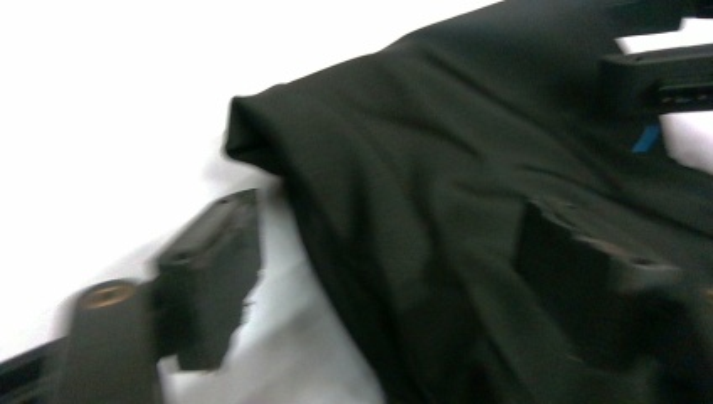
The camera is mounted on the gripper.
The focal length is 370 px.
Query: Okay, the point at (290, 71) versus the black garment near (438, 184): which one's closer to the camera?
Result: the black garment near (438, 184)
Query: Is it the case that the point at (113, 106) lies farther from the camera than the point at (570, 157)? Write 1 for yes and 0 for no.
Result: 0
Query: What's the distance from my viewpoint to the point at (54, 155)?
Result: 0.125 m
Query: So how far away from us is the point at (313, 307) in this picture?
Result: 0.119 m
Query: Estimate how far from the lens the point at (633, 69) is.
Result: 0.161 m
